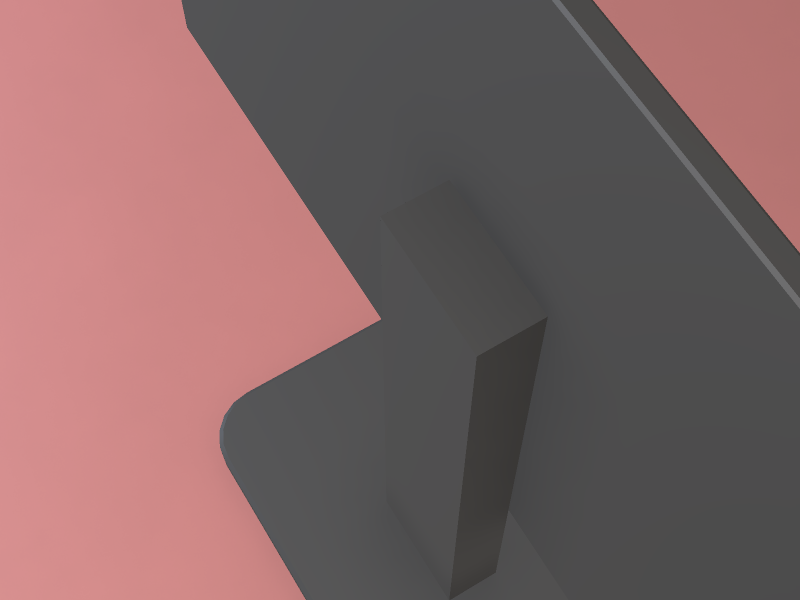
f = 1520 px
Prompt: Measure the straight-line distance from the surface at column 269, row 391 to the surface at column 777, row 303. A rough figure will do. Write numbers in words.
Response: forty-four centimetres

Prompt: is the surface at column 73, row 583 closer than 40 centimetres to the camera
Response: no

Prompt: Estimate how far the surface at column 368, row 438 lies from the surface at column 73, row 583 in the physical scene. A rough figure will do. Write numbers in words.
Response: fifteen centimetres

Prompt: How far back is the surface at column 30, row 386 relative to the surface at column 777, row 303, as seen by the camera? A rough figure will do. Write numbers in words.
Response: forty-three centimetres

Prompt: Could you estimate how far the surface at column 269, row 391 is from the camera? A rough figure will do. Write numbers in words.
Response: seventy-three centimetres

Prompt: Please report the distance between the lens and the surface at column 501, row 297. A rough figure will do. Write numbers in words.
Response: forty-five centimetres

Prompt: Determine whether the surface at column 368, row 438 is located at a distance greater than 110 centimetres from the camera.
Response: no

